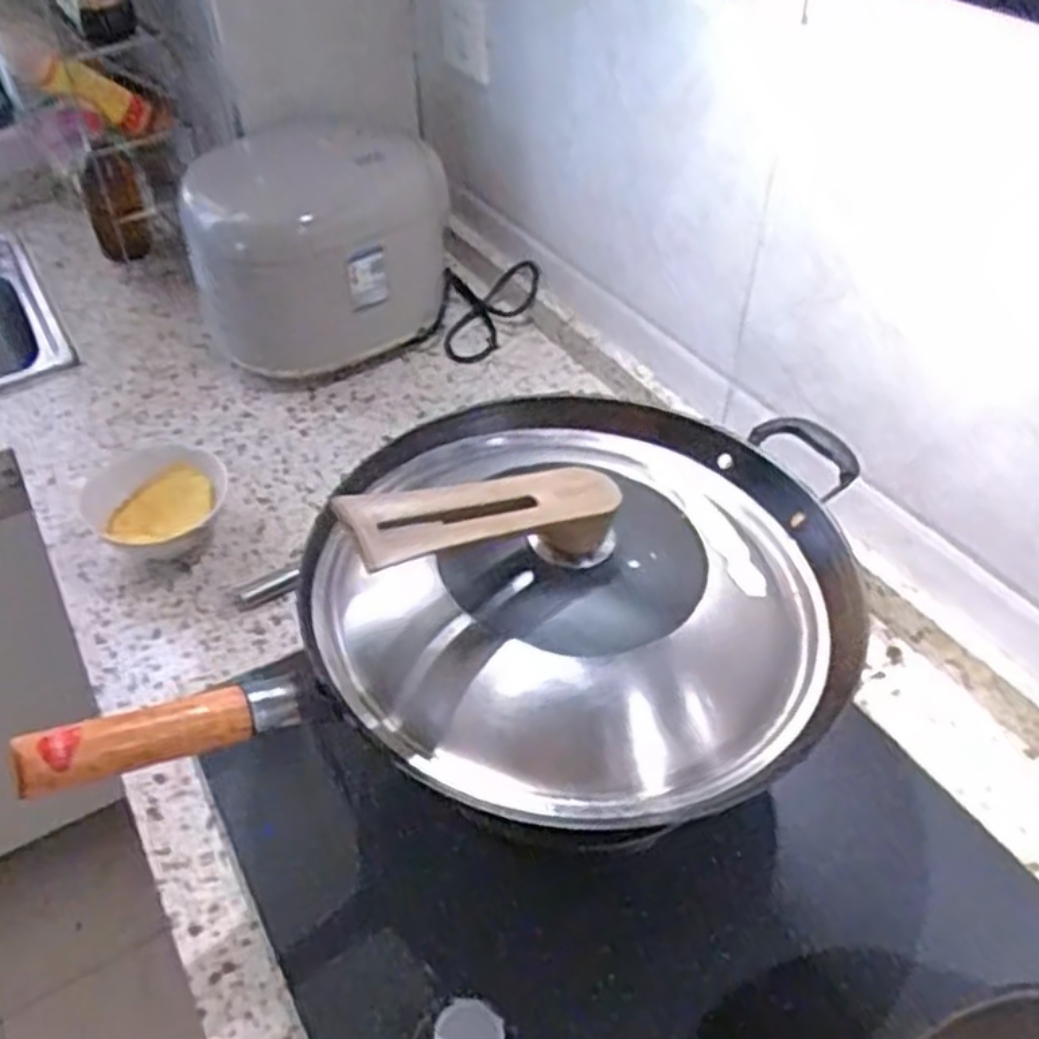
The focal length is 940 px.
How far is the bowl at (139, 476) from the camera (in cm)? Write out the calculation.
Endpoints: (79, 498), (227, 498)
Physical span: about 14.1 cm
Span in the image = 227 - 79 = 148 px
Distance from the camera = focal length * physical span / span in the image = 940 * 14.1 / 148 = 89.6 cm
